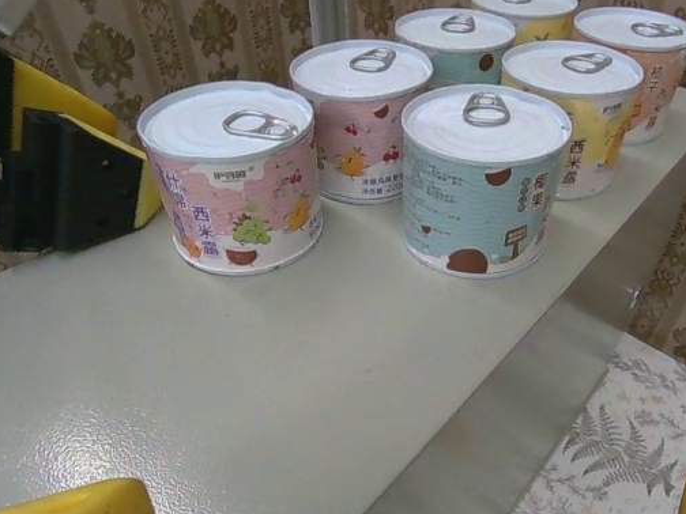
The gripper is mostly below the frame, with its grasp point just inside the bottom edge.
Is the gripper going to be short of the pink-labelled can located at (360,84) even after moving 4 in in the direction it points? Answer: yep
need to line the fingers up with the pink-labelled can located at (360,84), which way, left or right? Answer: It's left for the pink-labelled can located at (360,84).
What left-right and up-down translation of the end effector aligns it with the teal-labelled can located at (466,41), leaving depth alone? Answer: That's 1.3 in to the right and 3.0 in up.
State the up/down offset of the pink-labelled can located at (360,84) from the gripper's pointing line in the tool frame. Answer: The pink-labelled can located at (360,84) is 2.2 in up.
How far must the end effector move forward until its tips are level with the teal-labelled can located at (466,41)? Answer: The teal-labelled can located at (466,41) is 10.8 in ahead.
